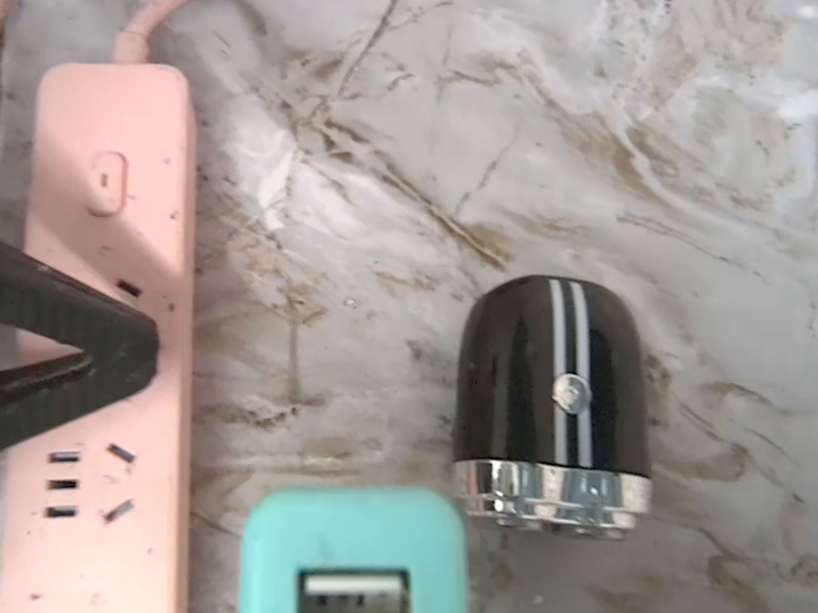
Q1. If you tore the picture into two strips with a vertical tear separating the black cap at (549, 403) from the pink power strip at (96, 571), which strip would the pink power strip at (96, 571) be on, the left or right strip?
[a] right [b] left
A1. b

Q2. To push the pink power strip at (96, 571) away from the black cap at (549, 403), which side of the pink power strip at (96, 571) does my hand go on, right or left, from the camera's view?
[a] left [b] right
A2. b

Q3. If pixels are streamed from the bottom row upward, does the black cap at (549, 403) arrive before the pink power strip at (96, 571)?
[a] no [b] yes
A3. a

